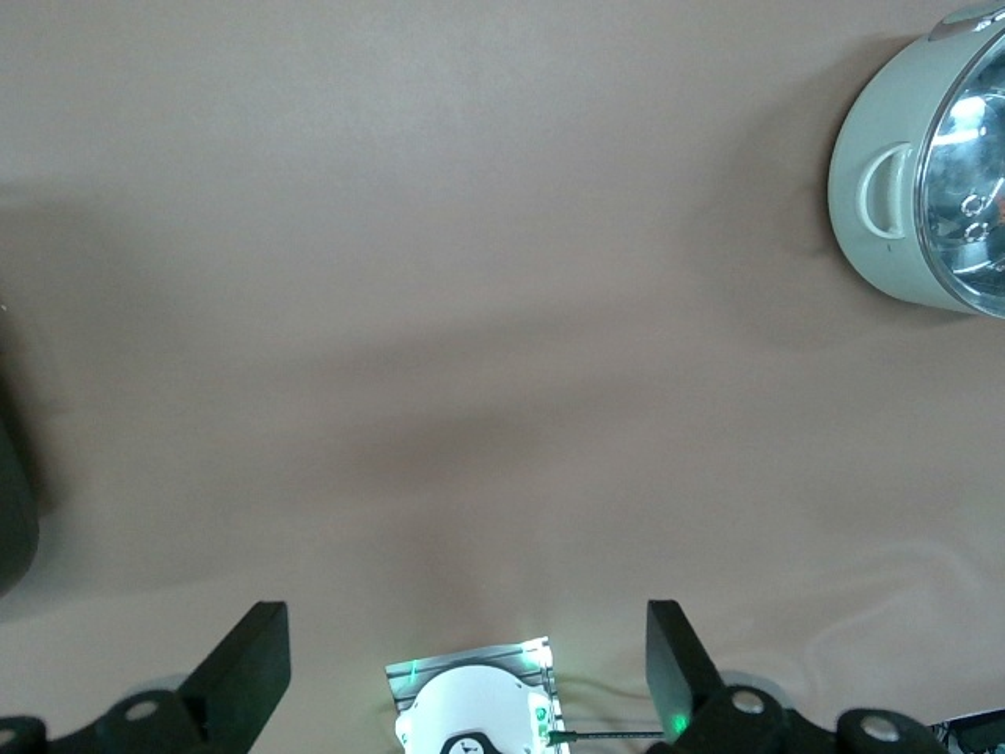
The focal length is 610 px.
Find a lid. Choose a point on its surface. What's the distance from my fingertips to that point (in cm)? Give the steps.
Where the fingertips would meet: at (469, 614), depth ≈ 16.4 cm
Lid: at (961, 208), depth ≈ 46.8 cm
Forward = object depth − fingertip depth = 46.8 − 16.4 = 30.4 cm
Right of the fingertips ≈ 36.3 cm
Down from the fingertips ≈ -19.9 cm
Total distance = √(forward² + right² + down²) = √(30.4² + 36.3² + (-19.9)²) = 51.4 cm
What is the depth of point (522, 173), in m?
0.547
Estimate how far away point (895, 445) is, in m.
0.667
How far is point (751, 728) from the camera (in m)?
0.097
